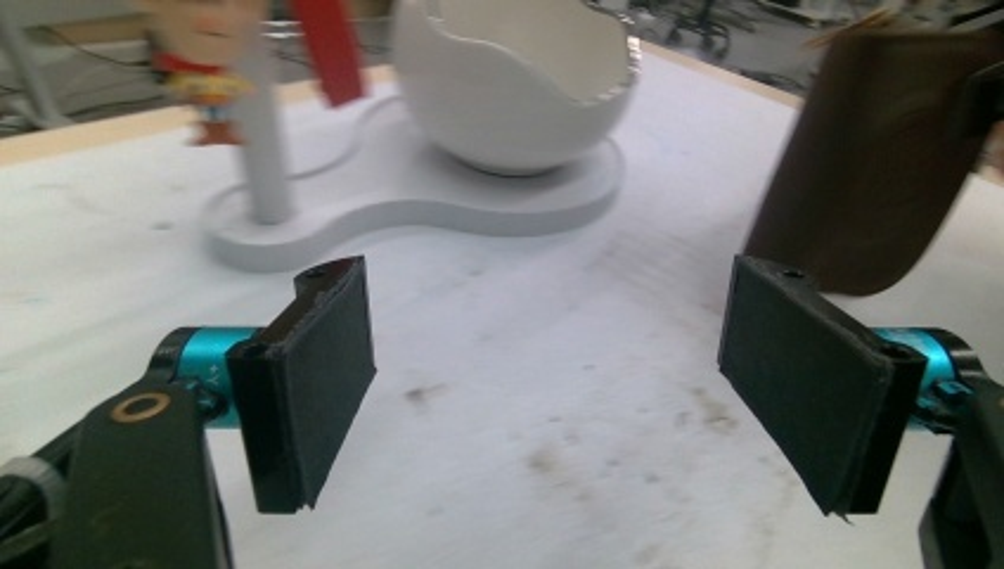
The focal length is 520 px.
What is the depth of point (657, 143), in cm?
38.8
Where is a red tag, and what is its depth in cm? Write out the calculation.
Position in the image: (330, 34)
Edge pixels: (312, 54), (354, 39)
Apparent span = √((354 − 312)² + (54 − 39)²) = 45 px
Real span ≈ 1.6 cm
Depth = focal length × real span ÷ apparent span = 520 × 1.6 ÷ 45 = 18.5 cm
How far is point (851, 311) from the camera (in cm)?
26.2
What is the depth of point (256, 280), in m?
0.22
